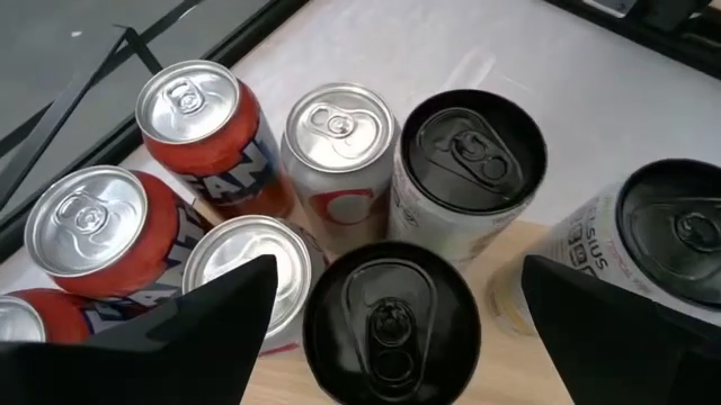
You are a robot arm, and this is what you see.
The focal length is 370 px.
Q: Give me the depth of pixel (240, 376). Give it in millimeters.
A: 84
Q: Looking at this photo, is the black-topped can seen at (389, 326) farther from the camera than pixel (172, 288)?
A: No.
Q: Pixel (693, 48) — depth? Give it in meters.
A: 0.386
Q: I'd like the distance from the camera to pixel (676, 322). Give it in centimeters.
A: 6.5
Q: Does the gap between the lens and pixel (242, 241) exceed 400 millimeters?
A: No.
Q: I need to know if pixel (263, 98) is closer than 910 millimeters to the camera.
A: Yes.
